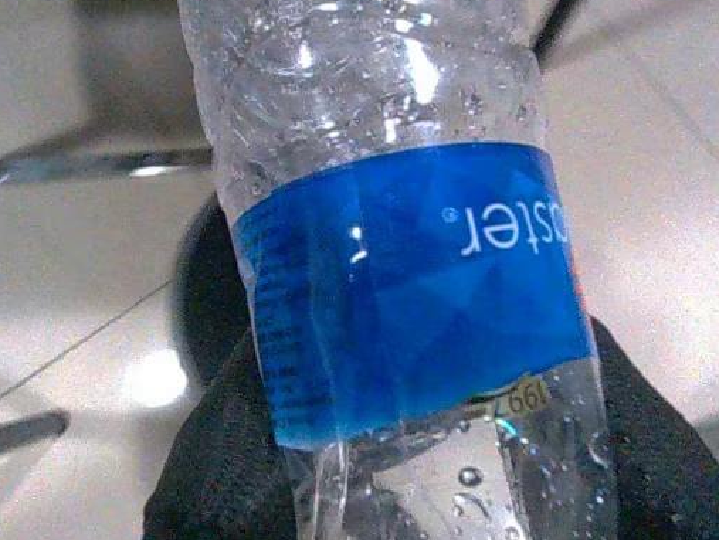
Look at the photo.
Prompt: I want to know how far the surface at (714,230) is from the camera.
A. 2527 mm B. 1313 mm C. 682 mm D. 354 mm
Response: C.

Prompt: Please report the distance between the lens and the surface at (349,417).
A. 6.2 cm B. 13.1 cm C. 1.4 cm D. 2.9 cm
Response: A.

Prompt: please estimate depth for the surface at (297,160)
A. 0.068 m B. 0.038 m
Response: A.

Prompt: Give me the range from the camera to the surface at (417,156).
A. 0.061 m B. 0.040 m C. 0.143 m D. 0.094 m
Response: A.

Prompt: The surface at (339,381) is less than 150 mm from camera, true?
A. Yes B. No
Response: A.

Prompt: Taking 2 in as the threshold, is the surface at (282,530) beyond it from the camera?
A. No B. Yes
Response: B.

